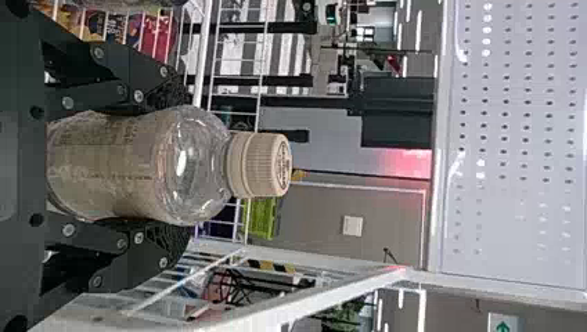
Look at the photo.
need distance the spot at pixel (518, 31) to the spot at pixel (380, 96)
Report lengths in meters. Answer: 0.94
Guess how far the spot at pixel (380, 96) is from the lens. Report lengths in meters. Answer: 1.32
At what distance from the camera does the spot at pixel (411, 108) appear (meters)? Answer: 1.32
